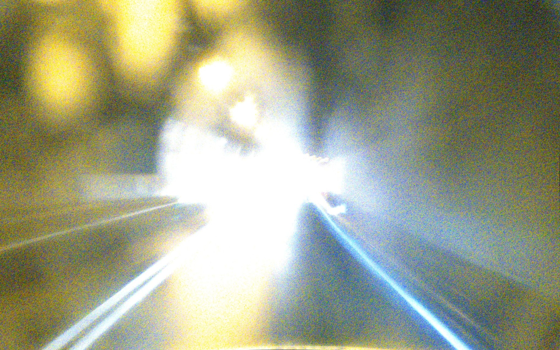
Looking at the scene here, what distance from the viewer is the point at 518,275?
20.4 feet

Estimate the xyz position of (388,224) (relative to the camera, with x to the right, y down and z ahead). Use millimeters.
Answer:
(2873, 1384, 13000)

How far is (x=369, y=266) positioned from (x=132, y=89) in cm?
1540

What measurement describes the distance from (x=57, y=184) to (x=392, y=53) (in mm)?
14951

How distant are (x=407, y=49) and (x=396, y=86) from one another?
192 centimetres

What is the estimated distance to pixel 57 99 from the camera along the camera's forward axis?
19.0m

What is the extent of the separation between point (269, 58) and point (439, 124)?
7.03 metres

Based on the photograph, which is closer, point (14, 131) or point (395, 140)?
point (395, 140)

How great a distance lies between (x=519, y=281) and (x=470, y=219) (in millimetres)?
2077

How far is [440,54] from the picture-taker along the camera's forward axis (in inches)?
371

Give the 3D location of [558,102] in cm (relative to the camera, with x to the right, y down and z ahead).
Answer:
(329, -80, 566)

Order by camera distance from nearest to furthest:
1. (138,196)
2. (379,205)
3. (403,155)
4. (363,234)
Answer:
(363,234)
(403,155)
(379,205)
(138,196)

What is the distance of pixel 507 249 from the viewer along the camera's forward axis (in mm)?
6726

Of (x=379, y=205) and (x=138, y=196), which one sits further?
(x=138, y=196)

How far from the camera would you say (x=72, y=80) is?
18144 mm

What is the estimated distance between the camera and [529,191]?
6.37 metres

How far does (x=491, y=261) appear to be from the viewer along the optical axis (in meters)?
7.11

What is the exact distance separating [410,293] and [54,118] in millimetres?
17768

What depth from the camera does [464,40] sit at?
7.92 meters

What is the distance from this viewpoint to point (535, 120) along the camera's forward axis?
6.22 meters

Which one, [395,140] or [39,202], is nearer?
[395,140]

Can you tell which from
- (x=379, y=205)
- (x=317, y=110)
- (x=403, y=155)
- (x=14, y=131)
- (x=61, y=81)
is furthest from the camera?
(x=317, y=110)

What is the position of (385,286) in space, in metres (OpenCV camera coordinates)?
(1.45, 1.58, 6.78)
